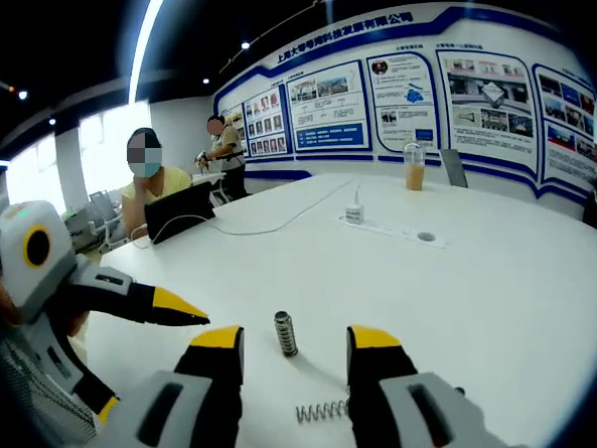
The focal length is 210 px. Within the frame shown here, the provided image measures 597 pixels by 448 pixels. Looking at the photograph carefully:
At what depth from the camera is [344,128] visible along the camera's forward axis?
223.4cm

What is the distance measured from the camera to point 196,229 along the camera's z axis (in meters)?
0.57

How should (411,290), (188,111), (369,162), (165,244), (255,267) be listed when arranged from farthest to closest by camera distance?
(188,111)
(369,162)
(165,244)
(255,267)
(411,290)

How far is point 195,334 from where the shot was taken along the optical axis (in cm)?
21.3

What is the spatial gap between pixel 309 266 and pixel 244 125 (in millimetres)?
3867

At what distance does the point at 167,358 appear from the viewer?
17.2cm

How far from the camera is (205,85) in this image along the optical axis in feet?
12.38

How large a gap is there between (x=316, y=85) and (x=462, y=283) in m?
2.69

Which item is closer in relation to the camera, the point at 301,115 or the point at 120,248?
the point at 120,248

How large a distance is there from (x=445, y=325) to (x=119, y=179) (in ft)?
15.60

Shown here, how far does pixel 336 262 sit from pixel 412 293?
0.14 metres

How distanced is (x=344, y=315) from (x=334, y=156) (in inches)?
98.08

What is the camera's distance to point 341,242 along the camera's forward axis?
404 mm

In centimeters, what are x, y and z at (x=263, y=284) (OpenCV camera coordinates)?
(-5.3, 9.0, 30.5)

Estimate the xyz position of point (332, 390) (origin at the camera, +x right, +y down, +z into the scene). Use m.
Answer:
(0.030, 0.145, 0.142)

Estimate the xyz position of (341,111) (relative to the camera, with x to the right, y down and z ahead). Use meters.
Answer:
(0.499, -1.301, 2.160)

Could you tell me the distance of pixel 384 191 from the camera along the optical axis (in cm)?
71.5

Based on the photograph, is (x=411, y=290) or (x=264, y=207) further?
(x=264, y=207)

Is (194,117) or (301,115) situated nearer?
(301,115)

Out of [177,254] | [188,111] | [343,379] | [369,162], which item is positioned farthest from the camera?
[188,111]

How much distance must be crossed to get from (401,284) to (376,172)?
216.6 centimetres

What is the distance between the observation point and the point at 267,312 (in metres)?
0.25

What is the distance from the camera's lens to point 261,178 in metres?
3.77
